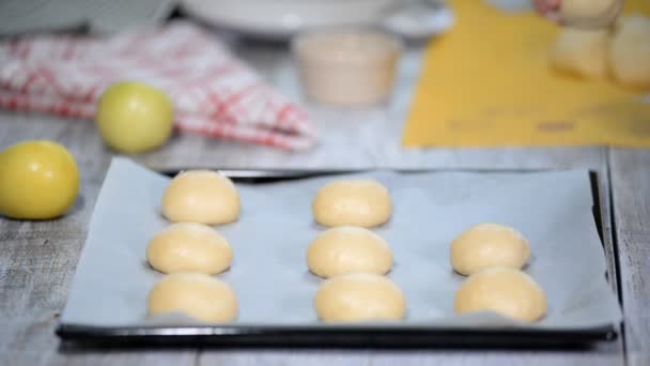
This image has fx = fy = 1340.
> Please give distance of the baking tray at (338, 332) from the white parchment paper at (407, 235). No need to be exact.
224 millimetres
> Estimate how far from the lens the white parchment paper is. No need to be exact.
1147 millimetres
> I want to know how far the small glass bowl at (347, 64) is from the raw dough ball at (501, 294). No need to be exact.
542 millimetres
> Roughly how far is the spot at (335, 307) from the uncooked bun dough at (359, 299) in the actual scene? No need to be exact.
20 millimetres
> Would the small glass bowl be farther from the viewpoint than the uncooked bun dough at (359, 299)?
yes
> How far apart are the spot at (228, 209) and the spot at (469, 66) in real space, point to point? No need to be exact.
566 millimetres
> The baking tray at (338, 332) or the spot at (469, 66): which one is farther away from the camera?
the spot at (469, 66)
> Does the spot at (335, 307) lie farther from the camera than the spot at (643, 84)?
no
